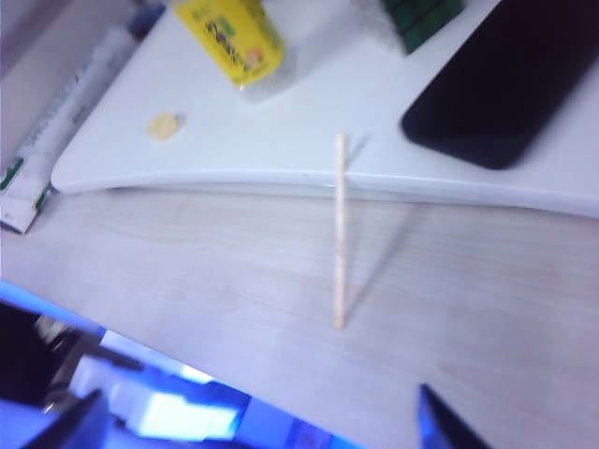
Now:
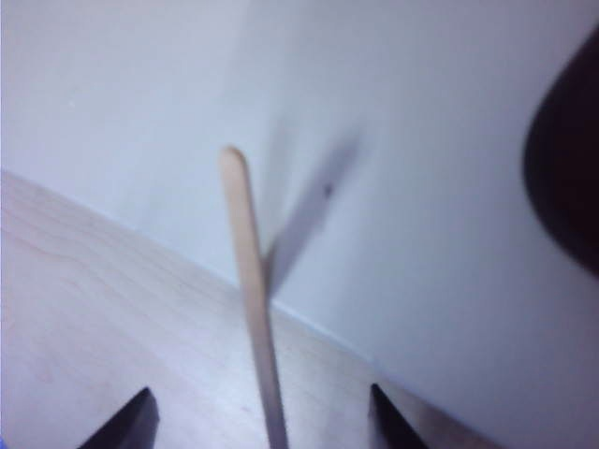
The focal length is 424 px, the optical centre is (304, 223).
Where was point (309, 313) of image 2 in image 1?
[357, 172]
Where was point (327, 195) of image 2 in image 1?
[362, 147]
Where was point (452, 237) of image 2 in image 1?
[392, 148]
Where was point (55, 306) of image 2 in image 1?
[189, 263]
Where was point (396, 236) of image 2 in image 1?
[380, 151]
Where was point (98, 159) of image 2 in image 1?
[273, 157]
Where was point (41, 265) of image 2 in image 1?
[178, 246]
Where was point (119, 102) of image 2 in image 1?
[283, 140]
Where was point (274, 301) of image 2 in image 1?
[347, 173]
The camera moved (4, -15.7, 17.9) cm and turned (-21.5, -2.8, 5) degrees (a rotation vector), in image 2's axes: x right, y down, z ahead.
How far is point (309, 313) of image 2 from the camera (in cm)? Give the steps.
In image 1: (357, 172)
Lens distortion: small
Without the rotation = (357, 172) rotated by (21.5, 2.8, -5) degrees = (374, -13)
Parallax in y = -13 - 313 = -326 px
Pixels from centre = -13 - 223 = -236 px
Depth = (focal length · move down - pixels from centre · move ahead) / parallax = (424 · (-15.7) - (-236) · 17.9) / (-326) = (-6656.8 - (-4224.4)) / (-326) = -2432.4 / (-326) = 7.5 cm
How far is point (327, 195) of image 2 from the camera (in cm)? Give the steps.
In image 1: (362, 147)
Lens distortion: small
Without the rotation = (362, 147) rotated by (21.5, 2.8, -5) degrees = (379, -47)
Parallax in y = -47 - 195 = -242 px
Pixels from centre = -47 - 223 = -270 px
Depth = (focal length · move down - pixels from centre · move ahead) / parallax = (424 · (-15.7) - (-270) · 17.9) / (-242) = (-6656.8 - (-4833)) / (-242) = -1823.8 / (-242) = 7.5 cm
